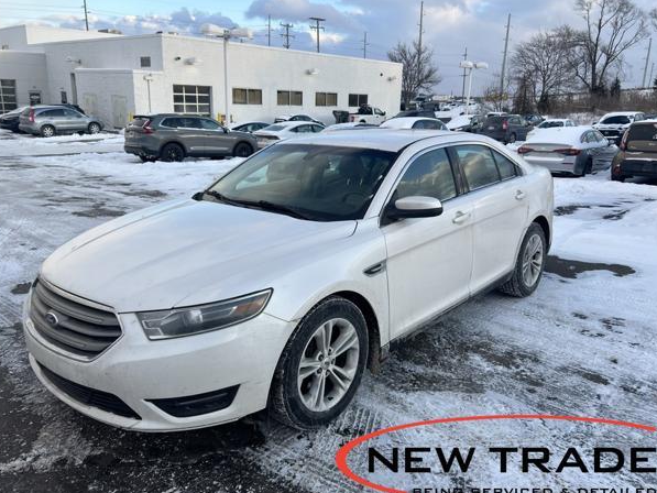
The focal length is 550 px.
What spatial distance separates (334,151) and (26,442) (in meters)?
2.71

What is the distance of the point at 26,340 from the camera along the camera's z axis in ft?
10.1

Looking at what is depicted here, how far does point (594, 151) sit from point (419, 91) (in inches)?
2508

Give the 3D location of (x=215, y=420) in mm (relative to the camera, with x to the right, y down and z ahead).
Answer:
(-555, 855, 2687)

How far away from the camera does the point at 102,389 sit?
2.62 meters

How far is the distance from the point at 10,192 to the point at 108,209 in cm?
345

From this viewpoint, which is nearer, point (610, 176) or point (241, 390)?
point (241, 390)

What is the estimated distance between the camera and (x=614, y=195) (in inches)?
432

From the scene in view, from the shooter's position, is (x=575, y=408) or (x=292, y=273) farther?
(x=575, y=408)

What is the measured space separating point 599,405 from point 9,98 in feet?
153

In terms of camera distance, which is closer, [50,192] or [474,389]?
[474,389]

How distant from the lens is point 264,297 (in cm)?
270

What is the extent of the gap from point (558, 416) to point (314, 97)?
39703 mm

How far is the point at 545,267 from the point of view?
6.29 m

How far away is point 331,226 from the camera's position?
332cm

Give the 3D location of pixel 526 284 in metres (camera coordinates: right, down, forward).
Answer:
(1.90, 0.36, 5.22)

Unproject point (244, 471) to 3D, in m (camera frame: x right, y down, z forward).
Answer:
(-0.42, 1.14, 2.79)

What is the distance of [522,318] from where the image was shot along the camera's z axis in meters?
4.77

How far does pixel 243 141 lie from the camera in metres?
19.1

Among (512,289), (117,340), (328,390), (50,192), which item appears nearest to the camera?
(117,340)

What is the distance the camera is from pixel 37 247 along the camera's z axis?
690 cm

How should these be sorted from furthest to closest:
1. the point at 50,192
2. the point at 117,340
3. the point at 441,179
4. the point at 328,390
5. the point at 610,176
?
the point at 610,176
the point at 50,192
the point at 441,179
the point at 328,390
the point at 117,340

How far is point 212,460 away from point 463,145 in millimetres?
3044
